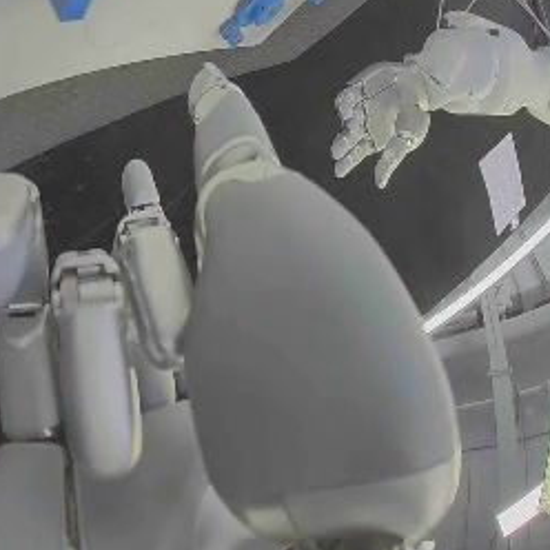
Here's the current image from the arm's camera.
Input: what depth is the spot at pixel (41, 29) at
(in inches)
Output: The estimated depth of the spot at pixel (41, 29) from the camera is 3.6 inches.
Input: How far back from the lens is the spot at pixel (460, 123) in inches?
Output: The z-distance from the camera to the spot at pixel (460, 123) is 41.4 inches.
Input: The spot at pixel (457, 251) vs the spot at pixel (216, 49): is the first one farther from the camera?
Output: yes
